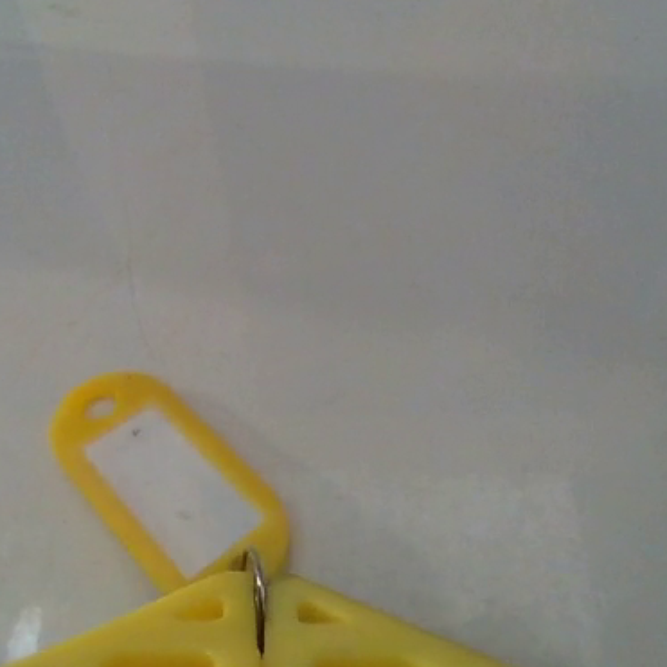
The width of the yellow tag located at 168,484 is 0.022 m.
